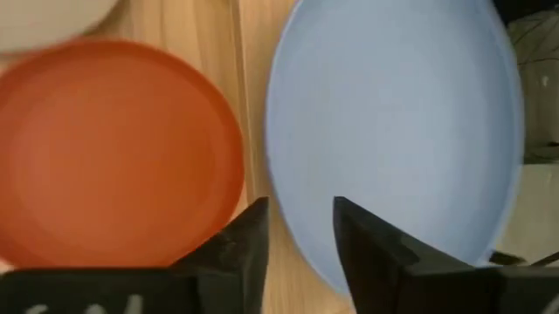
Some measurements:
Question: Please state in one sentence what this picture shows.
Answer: The picture shows a dark gripper positioned over a tabletop that holds a reddish-orange dish and a pale blue-grey dish.

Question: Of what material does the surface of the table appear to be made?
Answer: Wood, or a wood-like material

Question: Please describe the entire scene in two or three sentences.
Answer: A reddish-orange round dish and a pale blue-grey round dish rest side by side on a light brown tabletop, with part of a pale beige item visible at the upper left. The dark jaws of a gripper extend into view from the bottom edge. Beyond the table on the right, a blurred background with dark objects can be seen.

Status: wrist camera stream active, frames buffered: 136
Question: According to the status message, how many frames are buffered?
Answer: 136 frames

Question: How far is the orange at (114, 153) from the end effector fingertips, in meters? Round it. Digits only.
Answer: 0.20

